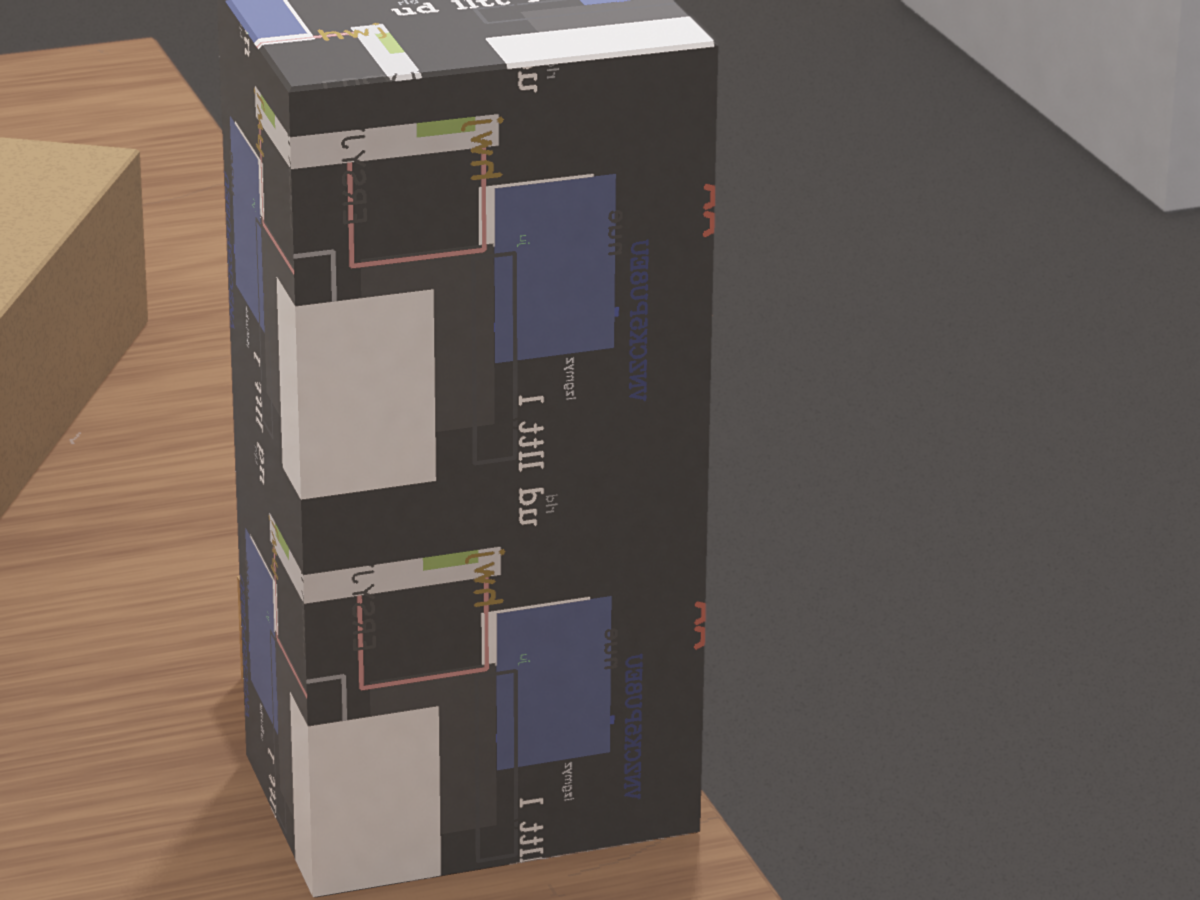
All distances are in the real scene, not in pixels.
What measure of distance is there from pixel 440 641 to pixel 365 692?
0.059 feet

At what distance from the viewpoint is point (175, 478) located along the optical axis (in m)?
0.955

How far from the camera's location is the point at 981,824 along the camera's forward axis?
206.1 cm

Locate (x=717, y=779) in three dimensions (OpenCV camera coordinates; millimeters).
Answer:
(64, 180, 2100)

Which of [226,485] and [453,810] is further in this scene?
[226,485]

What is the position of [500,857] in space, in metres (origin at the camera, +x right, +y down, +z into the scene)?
(-0.021, 0.084, 0.796)

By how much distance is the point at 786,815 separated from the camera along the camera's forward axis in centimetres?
206.8

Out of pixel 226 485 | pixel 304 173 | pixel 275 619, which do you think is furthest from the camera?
pixel 226 485

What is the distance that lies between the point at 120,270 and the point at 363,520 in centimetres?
27.6

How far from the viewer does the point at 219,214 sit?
1104 mm

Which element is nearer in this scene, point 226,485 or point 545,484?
point 545,484

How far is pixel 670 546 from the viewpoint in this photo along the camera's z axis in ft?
2.545

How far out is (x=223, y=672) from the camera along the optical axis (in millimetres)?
869

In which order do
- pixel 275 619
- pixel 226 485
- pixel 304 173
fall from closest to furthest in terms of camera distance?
pixel 304 173 < pixel 275 619 < pixel 226 485

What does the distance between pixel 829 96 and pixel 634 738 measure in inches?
88.81

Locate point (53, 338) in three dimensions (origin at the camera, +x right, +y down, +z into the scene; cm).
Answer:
(-13.6, -2.8, 96.0)

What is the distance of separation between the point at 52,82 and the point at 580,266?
0.491m

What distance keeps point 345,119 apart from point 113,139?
1.489 ft

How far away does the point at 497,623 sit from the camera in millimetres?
771

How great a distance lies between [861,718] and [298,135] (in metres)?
1.477

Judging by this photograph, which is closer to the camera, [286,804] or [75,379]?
[286,804]

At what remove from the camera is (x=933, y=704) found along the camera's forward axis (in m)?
2.174

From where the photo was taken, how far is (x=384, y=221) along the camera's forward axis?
0.724 metres
